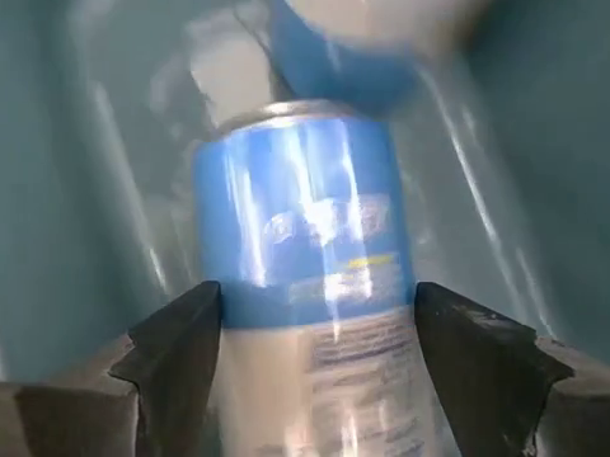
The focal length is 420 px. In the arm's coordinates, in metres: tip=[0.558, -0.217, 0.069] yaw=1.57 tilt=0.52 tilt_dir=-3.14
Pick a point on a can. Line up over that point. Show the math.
Can: at (301, 211)
Going straight down, the gripper lands at: (318, 300)
Offset right in the image ~ -0.004 m
Offset up in the image ~ 0.022 m
Image right, in the arm's axes = (cos(yaw), sin(yaw)) = (cos(1.57), sin(1.57)) = (0.001, 1.000)
Image up, in the arm's axes = (-sin(yaw), cos(yaw)) = (-1.000, 0.001)
Move = offset right * image right + offset up * image up = -0.004 * (0.001, 1.000) + 0.022 * (-1.000, 0.001) = (-0.022, -0.004) m
Target = tip + move = (0.558, -0.217) + (-0.022, -0.004) = (0.536, -0.221) m
Length of the move = sqrt((-0.022)**2 + (-0.004)**2) = 0.022 m
Lined up before moving (within 0.02 m)? 0.022 >= 0.02, so no
